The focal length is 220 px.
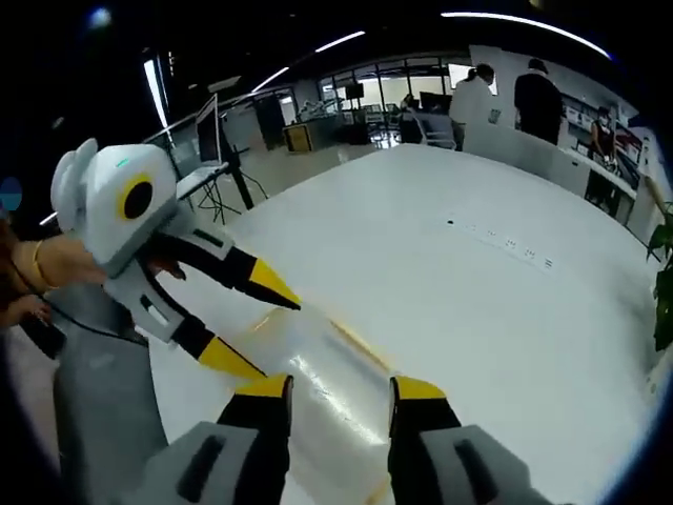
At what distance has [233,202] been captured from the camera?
8.629ft

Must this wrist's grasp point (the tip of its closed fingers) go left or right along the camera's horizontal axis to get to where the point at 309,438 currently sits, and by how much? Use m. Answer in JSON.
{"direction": "left", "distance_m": 0.038}

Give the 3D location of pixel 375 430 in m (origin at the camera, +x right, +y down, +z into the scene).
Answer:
(0.036, 0.150, 0.166)

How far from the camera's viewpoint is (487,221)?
0.365 m

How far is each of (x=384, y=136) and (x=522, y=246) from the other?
15.309 feet

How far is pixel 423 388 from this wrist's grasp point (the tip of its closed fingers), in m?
0.046

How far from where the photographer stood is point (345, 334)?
252 millimetres

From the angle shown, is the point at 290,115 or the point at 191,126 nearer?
the point at 191,126

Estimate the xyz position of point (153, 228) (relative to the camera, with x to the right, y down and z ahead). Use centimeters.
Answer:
(-13.3, -3.0, 11.7)

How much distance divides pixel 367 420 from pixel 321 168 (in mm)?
3273

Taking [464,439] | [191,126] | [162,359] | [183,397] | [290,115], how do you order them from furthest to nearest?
[290,115] > [191,126] > [162,359] > [183,397] > [464,439]

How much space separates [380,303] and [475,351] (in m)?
0.134

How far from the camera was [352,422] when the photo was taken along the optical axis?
17.6cm

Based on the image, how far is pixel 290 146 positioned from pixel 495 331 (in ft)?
17.152

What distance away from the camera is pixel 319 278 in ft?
1.089

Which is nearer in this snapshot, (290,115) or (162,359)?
(162,359)

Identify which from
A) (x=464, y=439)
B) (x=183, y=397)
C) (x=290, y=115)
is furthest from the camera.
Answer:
(x=290, y=115)

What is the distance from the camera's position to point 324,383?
0.212 metres

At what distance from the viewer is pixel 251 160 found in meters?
4.920

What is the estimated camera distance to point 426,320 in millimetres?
244

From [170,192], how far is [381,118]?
5.198 metres

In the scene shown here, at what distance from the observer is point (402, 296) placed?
0.278 metres

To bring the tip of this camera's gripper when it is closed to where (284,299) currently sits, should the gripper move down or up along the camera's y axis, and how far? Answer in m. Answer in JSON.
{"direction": "up", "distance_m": 0.033}

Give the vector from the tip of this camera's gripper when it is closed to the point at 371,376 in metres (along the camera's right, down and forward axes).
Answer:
(0.024, 0.054, 0.082)

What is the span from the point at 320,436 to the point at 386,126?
516.0 cm

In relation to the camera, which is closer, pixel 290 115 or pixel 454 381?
pixel 454 381

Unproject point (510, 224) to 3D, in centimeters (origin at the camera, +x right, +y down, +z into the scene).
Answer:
(35.5, -9.4, 34.6)
